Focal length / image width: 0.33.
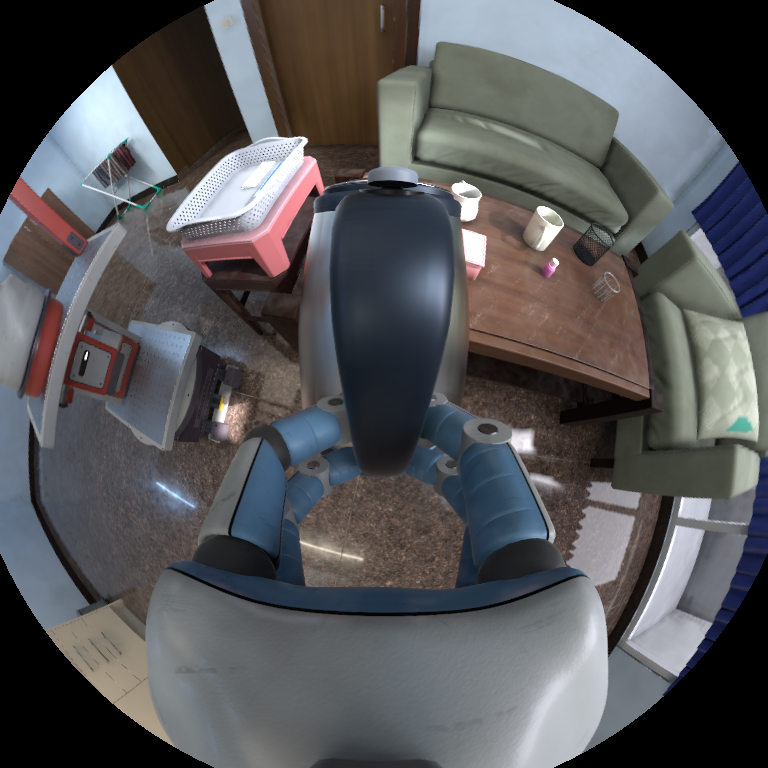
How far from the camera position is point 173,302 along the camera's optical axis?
39.26 inches

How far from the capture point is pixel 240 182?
17.84 inches

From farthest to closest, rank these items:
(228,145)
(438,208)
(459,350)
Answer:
(228,145) > (459,350) > (438,208)

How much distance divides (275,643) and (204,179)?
81.9 cm

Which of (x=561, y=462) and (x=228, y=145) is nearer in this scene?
(x=561, y=462)

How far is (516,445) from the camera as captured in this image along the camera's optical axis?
83.7cm

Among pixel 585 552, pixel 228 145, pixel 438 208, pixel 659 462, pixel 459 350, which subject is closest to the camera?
pixel 438 208

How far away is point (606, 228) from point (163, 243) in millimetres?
2671

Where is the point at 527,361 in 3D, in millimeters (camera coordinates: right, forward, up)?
(289, 452, 45)

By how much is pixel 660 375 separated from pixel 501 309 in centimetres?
67.4

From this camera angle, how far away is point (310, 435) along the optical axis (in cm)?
8.6

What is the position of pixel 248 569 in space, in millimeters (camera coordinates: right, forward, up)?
(-25, 33, -34)

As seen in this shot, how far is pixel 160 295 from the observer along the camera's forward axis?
39.97 inches

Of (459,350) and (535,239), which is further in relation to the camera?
(535,239)

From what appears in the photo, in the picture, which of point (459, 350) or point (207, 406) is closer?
point (459, 350)

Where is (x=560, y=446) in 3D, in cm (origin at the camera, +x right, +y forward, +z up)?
(71.6, 83.1, -25.3)

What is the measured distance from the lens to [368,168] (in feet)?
3.908

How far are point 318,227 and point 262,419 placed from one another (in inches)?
34.37

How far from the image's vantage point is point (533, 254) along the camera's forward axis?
48.3 centimetres

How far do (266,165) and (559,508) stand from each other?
1.559 metres

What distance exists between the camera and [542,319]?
44.3 centimetres

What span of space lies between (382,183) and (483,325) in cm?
41.9

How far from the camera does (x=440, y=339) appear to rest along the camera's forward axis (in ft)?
0.213
